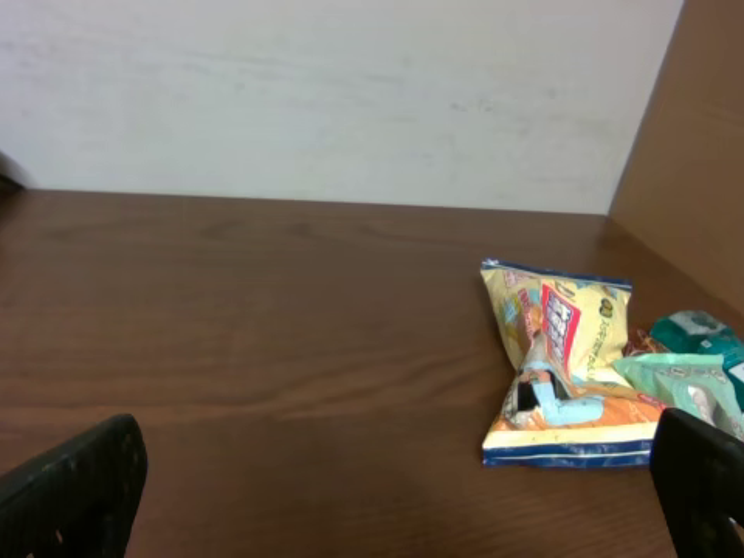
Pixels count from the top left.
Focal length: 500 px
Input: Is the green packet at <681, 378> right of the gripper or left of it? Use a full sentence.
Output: To center on the green packet at <681, 378>, the arm must translate right.
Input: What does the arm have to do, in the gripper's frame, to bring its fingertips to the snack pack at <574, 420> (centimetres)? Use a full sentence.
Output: Move the gripper 10.9 centimetres to the right, 13.1 centimetres down and 16.6 centimetres forward.
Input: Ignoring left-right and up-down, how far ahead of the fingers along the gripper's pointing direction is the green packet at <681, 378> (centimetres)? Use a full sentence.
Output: Along the tool axis, the green packet at <681, 378> sits beyond the tool tip by 21.6 centimetres.
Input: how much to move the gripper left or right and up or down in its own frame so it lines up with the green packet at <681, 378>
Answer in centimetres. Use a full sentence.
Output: Move the gripper 20.2 centimetres to the right and 13.8 centimetres down.
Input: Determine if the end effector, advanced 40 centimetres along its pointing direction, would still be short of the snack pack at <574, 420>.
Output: no
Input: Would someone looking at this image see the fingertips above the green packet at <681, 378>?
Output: No.
